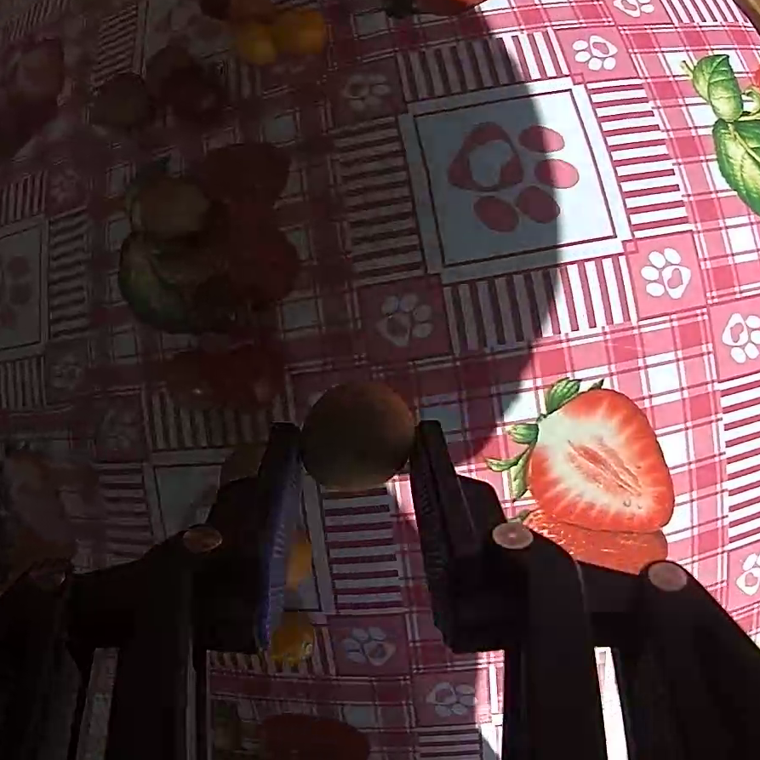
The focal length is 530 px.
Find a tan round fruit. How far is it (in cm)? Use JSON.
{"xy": [358, 427], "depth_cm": 11.2}
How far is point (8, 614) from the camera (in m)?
0.054
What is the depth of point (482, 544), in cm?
7.6
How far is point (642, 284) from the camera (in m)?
0.164
